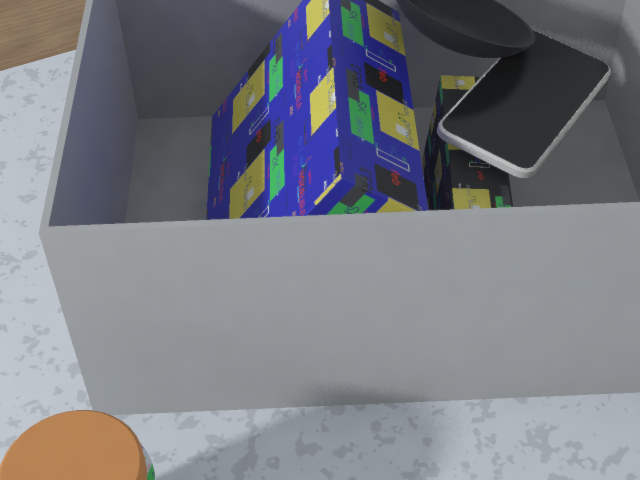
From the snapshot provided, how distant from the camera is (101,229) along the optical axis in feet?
1.891

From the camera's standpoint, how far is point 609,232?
591 mm

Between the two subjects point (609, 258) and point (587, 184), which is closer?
point (609, 258)

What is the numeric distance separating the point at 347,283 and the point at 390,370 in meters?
0.088

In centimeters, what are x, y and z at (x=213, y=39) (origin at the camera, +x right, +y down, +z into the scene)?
(-8.4, -15.7, 84.6)

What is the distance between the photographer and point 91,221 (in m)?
0.693

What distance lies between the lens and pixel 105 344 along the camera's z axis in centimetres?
64.6

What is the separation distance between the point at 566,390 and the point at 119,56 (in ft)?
1.352

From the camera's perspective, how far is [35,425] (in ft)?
1.859

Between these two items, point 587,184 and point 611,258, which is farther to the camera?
point 587,184

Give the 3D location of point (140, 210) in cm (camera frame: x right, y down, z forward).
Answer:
(-13.7, -2.3, 82.5)

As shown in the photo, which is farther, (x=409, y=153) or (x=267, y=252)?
(x=409, y=153)

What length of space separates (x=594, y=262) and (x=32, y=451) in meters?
0.322

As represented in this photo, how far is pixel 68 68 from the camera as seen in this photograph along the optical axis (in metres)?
0.957

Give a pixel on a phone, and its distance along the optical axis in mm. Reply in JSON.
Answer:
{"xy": [524, 105], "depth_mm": 715}

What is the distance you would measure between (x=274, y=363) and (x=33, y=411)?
0.167 m

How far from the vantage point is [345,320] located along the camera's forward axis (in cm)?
63.7

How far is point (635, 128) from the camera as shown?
821 mm
